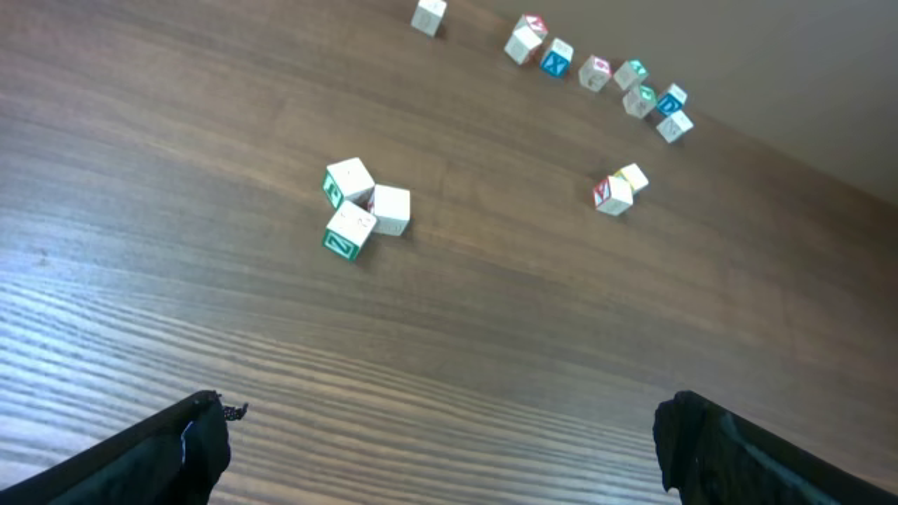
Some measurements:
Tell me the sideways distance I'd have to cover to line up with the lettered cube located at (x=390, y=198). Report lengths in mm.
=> Left: 49 mm.
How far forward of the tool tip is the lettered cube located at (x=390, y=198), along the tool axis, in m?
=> 0.288 m.
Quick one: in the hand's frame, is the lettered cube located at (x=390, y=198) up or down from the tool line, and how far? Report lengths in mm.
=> Down: 53 mm.
